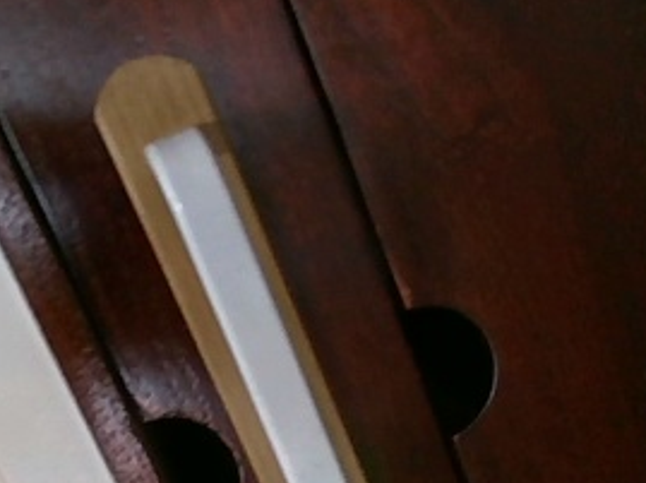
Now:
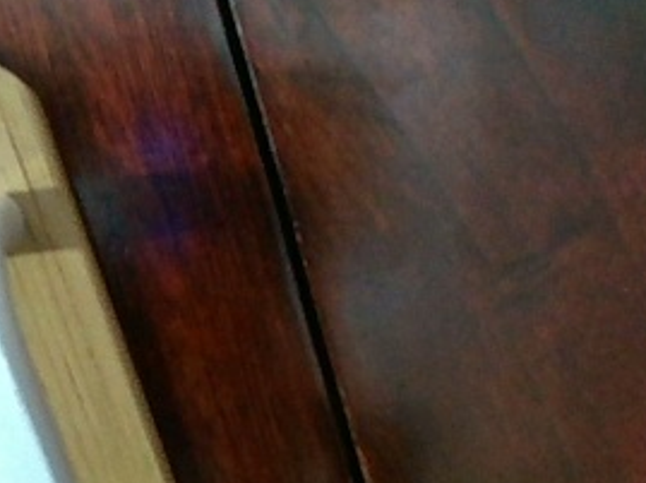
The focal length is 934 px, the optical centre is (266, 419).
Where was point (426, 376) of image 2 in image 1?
[417, 208]
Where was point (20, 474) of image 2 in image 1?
[234, 248]
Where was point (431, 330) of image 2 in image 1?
[417, 181]
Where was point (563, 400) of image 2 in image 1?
[493, 214]
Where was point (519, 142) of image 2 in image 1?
[452, 74]
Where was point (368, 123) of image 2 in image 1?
[373, 72]
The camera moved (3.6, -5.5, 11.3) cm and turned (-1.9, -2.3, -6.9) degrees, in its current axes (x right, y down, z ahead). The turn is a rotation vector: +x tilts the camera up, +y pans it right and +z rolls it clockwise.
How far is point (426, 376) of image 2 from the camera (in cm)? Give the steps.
Same point in image 1: (417, 208)
Lens distortion: small
With the camera's turn undone = (417, 208) rotated by (1.9, 2.3, 6.9) degrees = (484, 196)
Parallax in y = 196 − 376 = -180 px
Pixels from centre = 196 − 419 = -223 px
Depth = (focal length × move down − pixels from centre × move ahead) / parallax = (934 × (-5.5) − (-223) × 11.3) / (-180) = (-5137 − (-2519.9)) / (-180) = -2617.1 / (-180) = 14.5 cm
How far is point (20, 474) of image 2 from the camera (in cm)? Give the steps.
Same point in image 1: (234, 248)
Lens distortion: small
With the camera's turn undone = (234, 248) rotated by (1.9, 2.3, 6.9) degrees = (294, 216)
Parallax in x = 294 − 20 = 274 px
Pixels from centre = 294 − 266 = 28 px
Depth = (focal length × move right − pixels from centre × move ahead) / parallax = (934 × 3.6 − 28 × 11.3) / 274 = (3362.4 − 316.4) / 274 = 3046 / 274 = 11.1 cm
